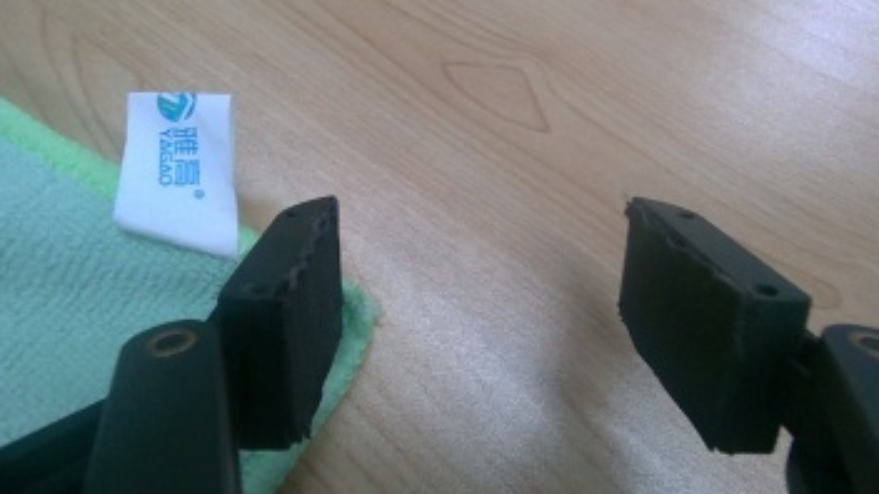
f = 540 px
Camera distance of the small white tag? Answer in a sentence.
As far as I can tell, the small white tag is 10.9cm from the camera.
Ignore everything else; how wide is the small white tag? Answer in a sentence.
To fit around the small white tag, the fingers should spread 2.2cm.
